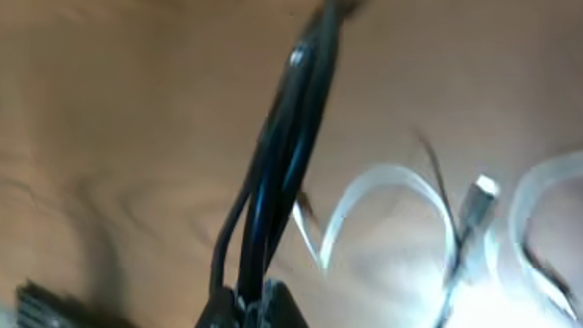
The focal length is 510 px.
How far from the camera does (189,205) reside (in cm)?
53.5

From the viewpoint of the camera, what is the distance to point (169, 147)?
21.34 inches

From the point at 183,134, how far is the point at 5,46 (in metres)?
0.393

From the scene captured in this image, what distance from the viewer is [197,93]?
0.509m

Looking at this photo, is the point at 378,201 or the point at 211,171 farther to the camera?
the point at 211,171

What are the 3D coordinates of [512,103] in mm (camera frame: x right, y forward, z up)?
(145, 353, 40)

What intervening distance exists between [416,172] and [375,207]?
4.4 centimetres

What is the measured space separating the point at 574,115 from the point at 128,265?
48.4cm

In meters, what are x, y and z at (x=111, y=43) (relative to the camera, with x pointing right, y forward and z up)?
(-0.212, 0.577, 0.141)

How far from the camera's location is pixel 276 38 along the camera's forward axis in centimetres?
44.9

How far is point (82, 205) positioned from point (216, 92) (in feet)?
0.914

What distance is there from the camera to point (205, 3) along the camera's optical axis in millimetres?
490

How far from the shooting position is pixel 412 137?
394mm

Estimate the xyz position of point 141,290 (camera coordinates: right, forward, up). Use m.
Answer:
(-0.179, 0.596, -0.151)

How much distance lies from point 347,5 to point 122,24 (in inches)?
11.20

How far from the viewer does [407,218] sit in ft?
1.326

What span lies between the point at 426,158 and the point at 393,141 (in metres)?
0.028

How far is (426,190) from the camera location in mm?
393

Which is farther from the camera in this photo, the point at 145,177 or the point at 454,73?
the point at 145,177

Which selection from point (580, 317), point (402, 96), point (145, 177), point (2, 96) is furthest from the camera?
point (2, 96)

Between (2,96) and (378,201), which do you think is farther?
(2,96)

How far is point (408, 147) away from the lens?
0.396 m

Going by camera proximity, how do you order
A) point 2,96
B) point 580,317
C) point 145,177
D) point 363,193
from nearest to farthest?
1. point 580,317
2. point 363,193
3. point 145,177
4. point 2,96
